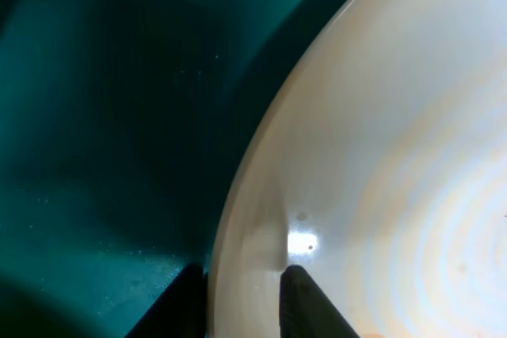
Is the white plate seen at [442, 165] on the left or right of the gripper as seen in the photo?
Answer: right
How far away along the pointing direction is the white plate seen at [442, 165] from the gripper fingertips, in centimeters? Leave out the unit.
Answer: 1.7
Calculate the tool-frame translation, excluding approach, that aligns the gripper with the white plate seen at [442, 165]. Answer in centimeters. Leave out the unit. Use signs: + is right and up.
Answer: 5.0, 2.2
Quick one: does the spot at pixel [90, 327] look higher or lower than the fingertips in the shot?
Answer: lower
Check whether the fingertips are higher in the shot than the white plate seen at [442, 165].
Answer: no
